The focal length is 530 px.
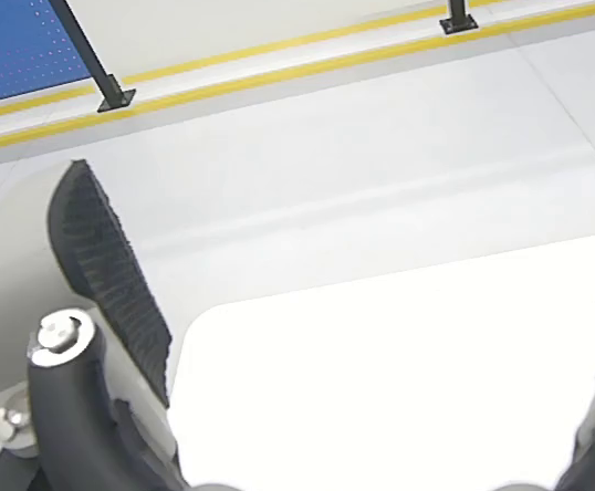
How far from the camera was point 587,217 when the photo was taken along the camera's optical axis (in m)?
1.187

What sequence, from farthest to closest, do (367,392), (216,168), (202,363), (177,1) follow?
(177,1)
(216,168)
(202,363)
(367,392)

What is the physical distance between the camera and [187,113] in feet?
6.706

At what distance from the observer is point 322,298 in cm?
47.4

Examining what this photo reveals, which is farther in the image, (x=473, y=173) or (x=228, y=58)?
(x=228, y=58)

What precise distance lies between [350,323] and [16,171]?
2.038 meters

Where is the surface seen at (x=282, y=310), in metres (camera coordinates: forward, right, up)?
(0.476, -0.012, -0.055)

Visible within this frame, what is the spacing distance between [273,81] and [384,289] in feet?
5.578

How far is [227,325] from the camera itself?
19.02 inches

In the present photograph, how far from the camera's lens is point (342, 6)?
198.3cm

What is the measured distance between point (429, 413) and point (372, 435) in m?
0.043

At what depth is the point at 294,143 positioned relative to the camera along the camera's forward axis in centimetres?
173.1

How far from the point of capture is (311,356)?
0.434 m

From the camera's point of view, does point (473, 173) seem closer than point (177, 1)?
Yes

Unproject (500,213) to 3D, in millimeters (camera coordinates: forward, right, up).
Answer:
(1287, 512, 76)

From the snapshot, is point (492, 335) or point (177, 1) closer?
point (492, 335)

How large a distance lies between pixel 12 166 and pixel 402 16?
161.8 cm

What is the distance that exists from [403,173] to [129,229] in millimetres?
844

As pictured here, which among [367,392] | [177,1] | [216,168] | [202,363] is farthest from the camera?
[177,1]

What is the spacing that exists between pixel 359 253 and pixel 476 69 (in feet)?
2.813

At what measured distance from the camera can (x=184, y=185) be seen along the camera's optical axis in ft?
5.799

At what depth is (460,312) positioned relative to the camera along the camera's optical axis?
16.61 inches

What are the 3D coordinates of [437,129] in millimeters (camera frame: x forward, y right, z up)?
(1571, 428, 354)
